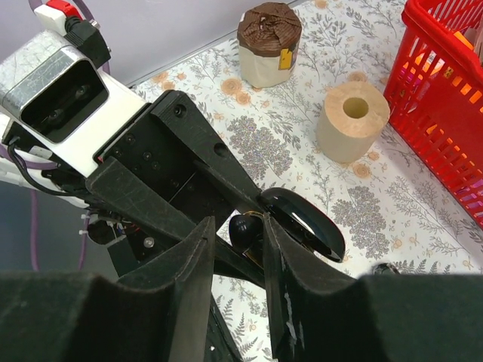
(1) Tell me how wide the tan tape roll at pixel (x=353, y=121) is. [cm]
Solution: 10.2 centimeters
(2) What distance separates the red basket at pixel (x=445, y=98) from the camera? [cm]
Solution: 40.8 centimeters
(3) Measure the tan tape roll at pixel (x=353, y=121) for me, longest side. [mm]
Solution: 143 millimeters
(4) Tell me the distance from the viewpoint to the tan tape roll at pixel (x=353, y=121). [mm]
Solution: 470 millimeters
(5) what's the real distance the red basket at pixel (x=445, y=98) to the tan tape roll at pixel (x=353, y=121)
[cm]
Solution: 12.4 centimeters
